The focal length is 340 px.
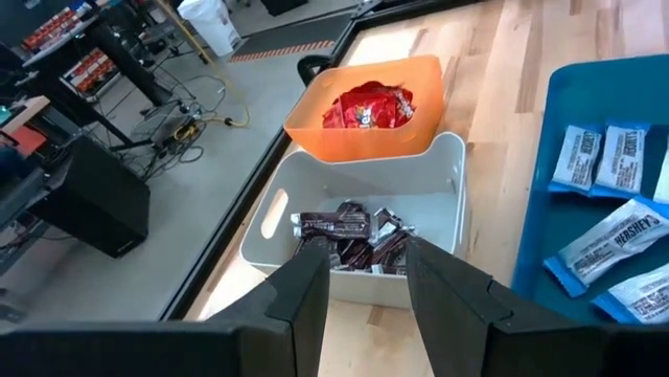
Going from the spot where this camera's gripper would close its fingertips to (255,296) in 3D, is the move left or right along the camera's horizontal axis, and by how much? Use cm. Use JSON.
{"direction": "left", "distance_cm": 2.6}

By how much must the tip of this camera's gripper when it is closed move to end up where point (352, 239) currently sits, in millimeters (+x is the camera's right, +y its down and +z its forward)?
(5, 28, 229)

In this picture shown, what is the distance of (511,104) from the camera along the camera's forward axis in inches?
15.41

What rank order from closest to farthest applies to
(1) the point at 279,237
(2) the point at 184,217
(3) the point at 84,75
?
(1) the point at 279,237 < (2) the point at 184,217 < (3) the point at 84,75

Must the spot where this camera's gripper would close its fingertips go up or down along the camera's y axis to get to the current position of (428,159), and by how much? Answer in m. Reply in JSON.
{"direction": "up", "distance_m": 0.049}

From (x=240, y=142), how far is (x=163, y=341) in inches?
101.75

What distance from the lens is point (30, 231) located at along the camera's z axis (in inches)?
106.55

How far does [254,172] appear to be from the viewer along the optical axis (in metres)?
0.494

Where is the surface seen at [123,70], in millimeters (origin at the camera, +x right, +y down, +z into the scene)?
(-1926, -1090, 3025)

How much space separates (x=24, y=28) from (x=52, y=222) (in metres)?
1.584

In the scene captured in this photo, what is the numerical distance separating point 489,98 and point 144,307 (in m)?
1.979

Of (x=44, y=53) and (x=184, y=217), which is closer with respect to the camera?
(x=184, y=217)

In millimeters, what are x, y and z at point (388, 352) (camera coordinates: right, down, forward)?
(42, 132, 278)

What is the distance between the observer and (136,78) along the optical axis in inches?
122.02

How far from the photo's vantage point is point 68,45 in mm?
2580

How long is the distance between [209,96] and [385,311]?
11.364ft

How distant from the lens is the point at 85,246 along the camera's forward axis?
8.221 ft

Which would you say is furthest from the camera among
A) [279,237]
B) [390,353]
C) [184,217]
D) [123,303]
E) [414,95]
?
[184,217]

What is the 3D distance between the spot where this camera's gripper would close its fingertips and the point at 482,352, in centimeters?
5.3

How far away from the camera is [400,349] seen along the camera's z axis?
27.6 cm

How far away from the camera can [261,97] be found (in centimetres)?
282.6

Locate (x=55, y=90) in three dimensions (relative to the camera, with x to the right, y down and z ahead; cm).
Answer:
(-216.5, -77.7, 257.6)

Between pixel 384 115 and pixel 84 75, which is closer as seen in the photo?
pixel 384 115

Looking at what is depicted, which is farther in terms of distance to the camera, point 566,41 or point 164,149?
point 164,149

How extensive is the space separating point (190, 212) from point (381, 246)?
2128mm

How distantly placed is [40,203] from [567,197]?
2363 millimetres

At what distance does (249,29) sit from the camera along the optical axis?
415.2 cm
